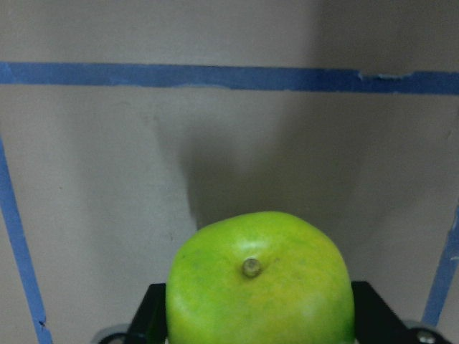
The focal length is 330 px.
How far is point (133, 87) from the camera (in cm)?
15.3
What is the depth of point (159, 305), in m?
0.133
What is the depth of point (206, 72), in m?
0.149
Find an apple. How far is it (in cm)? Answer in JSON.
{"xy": [257, 277], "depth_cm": 12.5}
